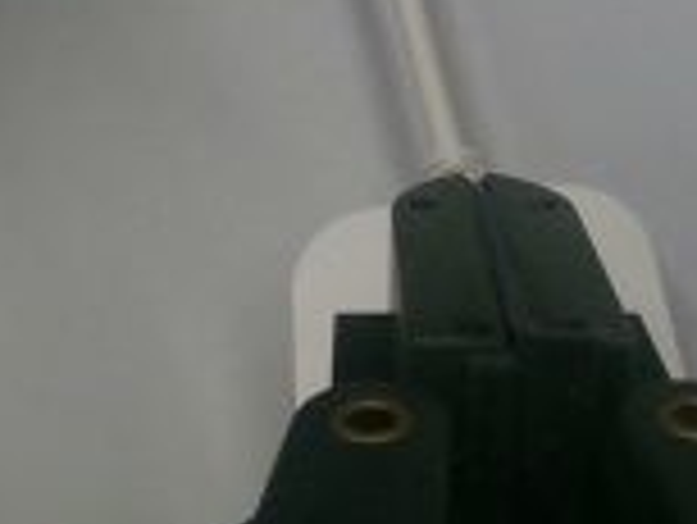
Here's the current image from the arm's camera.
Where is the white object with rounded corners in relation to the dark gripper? The white object is under the dark gripper, partly hidden by it.
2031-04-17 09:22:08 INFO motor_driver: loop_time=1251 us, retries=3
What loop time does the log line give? 1251 us
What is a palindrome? A palindrome is a word or phrase that reads the same forwards and backwards, such as "level".
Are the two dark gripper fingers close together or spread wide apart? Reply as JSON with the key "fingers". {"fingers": "close together"}
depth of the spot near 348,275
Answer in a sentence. It's about 19.0 centimeters away.
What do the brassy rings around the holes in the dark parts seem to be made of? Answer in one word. Metal
